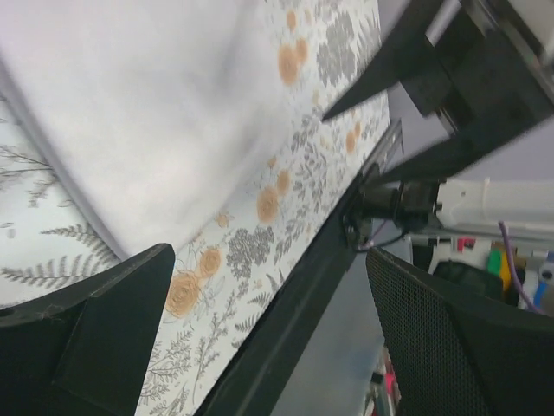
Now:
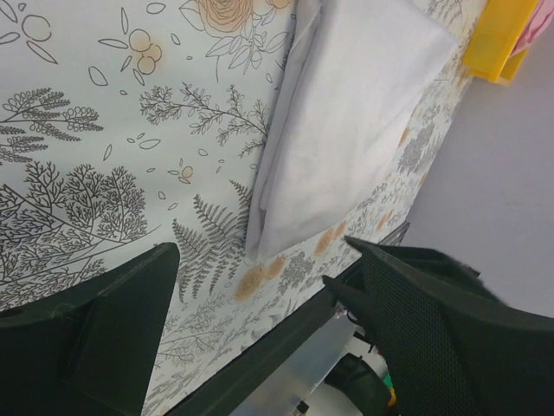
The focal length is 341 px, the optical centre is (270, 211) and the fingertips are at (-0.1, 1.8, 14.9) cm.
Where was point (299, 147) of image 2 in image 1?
[89, 161]
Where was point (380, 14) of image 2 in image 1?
out of view
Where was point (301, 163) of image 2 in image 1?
[110, 171]
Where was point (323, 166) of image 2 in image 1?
[150, 156]
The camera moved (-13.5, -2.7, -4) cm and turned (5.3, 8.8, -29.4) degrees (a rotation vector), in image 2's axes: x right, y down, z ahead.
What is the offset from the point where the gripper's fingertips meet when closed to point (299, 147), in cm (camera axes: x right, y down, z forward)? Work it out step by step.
Match in image 1: (89, 161)
Lens distortion: small
With the camera's turn undone = (89, 161) rotated by (-5.3, -8.8, 29.4) degrees = (68, 87)
Disparity in x = 68 - 299 = -231 px
Pixels from centre = 68 - 270 = -202 px
Depth = (focal length · move right - pixels from centre · move ahead) / disparity = (341 · (-13.5) - (-202) · (-4)) / (-231) = (-4603.5 - 808) / (-231) = -5411.5 / (-231) = 23.4 cm
Right of the camera = (x - centre x) · depth / focal length = (299 - 270) · 23.4 / 341 = 2.0 cm
Down from the camera = (y - centre y) · depth / focal length = (147 - 211) · 23.4 / 341 = -4.4 cm
From the fingertips = (right, down, depth) - fingertips = (2.0, -4.4, 23.4) - (-0.1, 1.8, 14.9) = (2.1, -6.2, 8.5) cm
Between the fingers? no
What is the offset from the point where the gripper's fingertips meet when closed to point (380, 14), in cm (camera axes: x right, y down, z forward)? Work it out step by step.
Match in image 1: out of view, so can't triangulate
Depth ≈ 23.6 cm
Right of the camera ≈ 7.7 cm
Down from the camera ≈ -13.8 cm
From the fingertips = (right, down, depth) - fingertips = (7.7, -13.8, 23.6) - (-0.1, 1.8, 14.9) = (7.8, -15.6, 8.7) cm
Between the fingers? no
